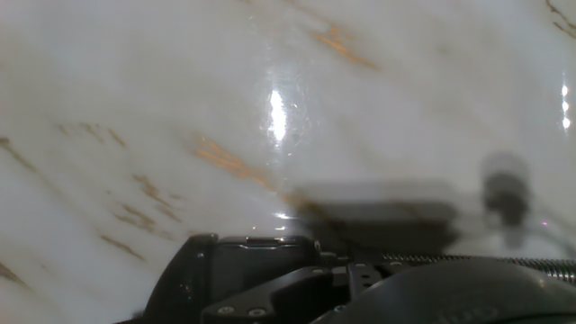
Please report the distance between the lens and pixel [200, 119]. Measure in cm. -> approx. 23.8 cm
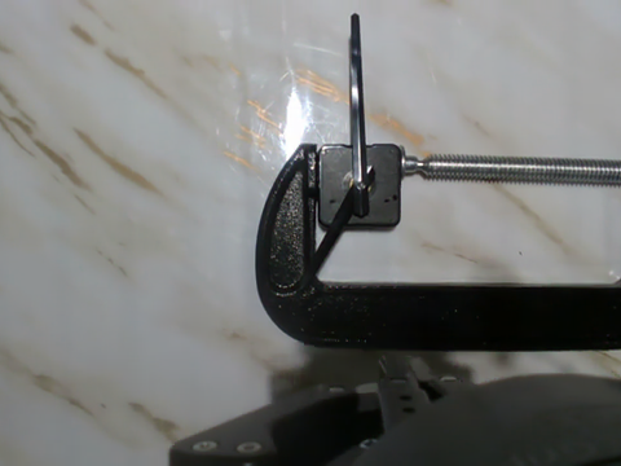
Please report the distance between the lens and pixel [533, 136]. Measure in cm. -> approx. 41.5 cm
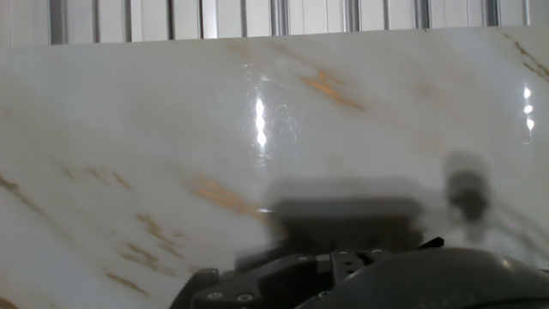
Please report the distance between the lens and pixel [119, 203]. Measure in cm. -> approx. 24.0 cm
